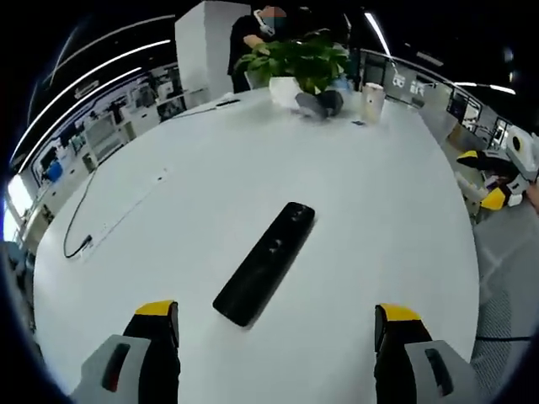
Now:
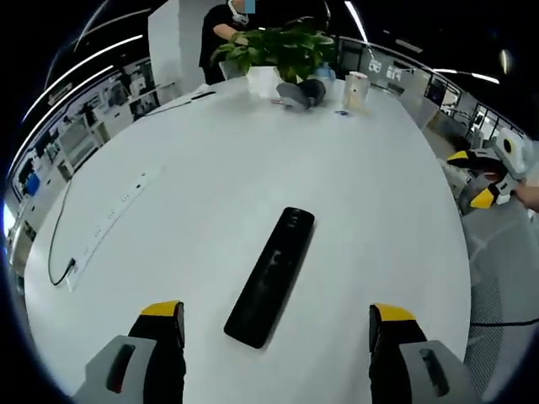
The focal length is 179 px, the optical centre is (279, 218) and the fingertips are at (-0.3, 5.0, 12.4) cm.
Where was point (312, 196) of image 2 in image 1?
[319, 195]
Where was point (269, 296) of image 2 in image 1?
[260, 279]
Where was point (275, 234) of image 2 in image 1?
[275, 225]
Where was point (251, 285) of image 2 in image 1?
[244, 268]
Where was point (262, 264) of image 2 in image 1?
[258, 250]
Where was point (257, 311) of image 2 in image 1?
[247, 291]
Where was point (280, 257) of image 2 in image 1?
[278, 246]
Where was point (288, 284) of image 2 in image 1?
[281, 269]
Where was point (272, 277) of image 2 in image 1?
[267, 262]
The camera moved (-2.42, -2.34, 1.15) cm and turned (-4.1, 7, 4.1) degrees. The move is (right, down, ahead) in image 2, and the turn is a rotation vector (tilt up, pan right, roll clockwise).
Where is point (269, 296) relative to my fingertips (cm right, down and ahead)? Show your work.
Same point in image 1: (260, 279)
Lens distortion: too large to triangulate
Estimated depth: about 15.1 cm
Right of the camera: about -0.9 cm
Down from the camera: about 7.1 cm
Offset = (right, down, depth) - fingertips = (-0.9, 7.1, 15.1) - (-0.3, 5.0, 12.4) = (-0.6, 2.1, 2.7) cm
Between the fingers? no
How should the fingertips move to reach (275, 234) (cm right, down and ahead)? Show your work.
Same point in image 1: (275, 225)
Lens distortion: small
Without the rotation = (275, 225) rotated by (4.1, -7, -4.1) degrees = (253, 213)
Shift in x = 253 - 275 = -22 px
Pixels from centre = 253 - 279 = -26 px
Depth = (focal length * move right - pixels from centre * move ahead) / shift = (179 * (-2.42) - (-26) * 1.15) / (-22) = (-433.18 - (-29.9)) / (-22) = -403.28 / (-22) = 18.3 cm
Right of the camera = (x - centre x) * depth / focal length = (275 - 279) * 18.3 / 179 = -0.4 cm
Down from the camera = (y - centre y) * depth / focal length = (234 - 218) * 18.3 / 179 = 1.6 cm
Offset = (right, down, depth) - fingertips = (-0.4, 1.6, 18.3) - (-0.3, 5.0, 12.4) = (-0.1, -3.4, 5.9) cm
Between the fingers? no
